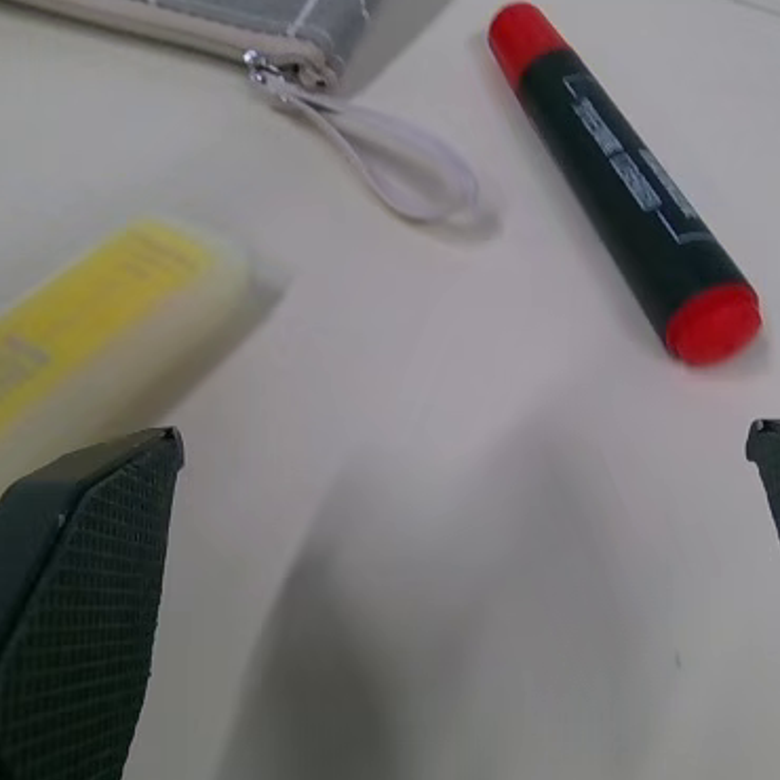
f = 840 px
Query: Can I get the width of the marker at pixel column 698, row 302?
Result: 0.018 metres
Query: Find the depth of the marker at pixel column 698, row 302.
Result: 0.155 metres
Query: How far are the marker at pixel column 698, row 302 and the pale pull strap at pixel column 441, row 188 from each other?
Result: 0.064 metres
